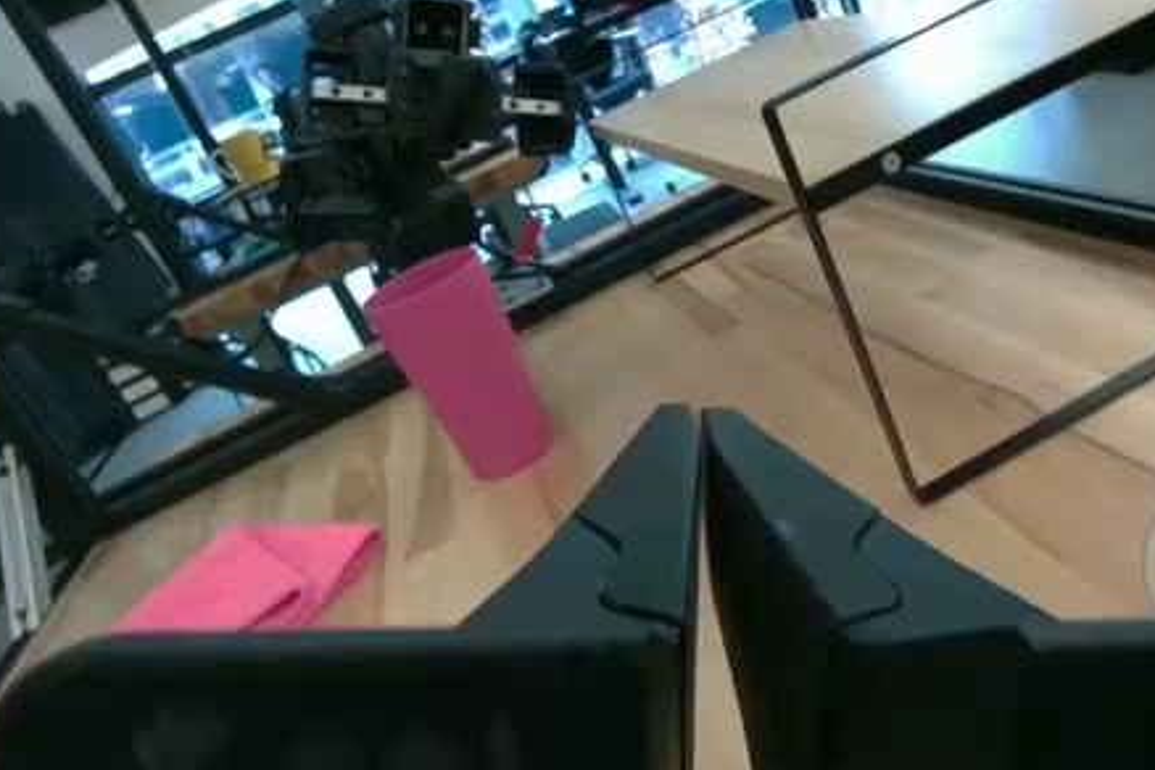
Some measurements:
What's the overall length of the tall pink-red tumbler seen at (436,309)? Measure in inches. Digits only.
5.7

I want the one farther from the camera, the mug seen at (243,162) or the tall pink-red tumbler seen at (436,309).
mug

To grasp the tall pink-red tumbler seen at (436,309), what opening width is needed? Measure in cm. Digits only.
6.4

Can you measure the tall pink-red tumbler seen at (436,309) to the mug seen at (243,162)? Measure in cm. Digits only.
174.2

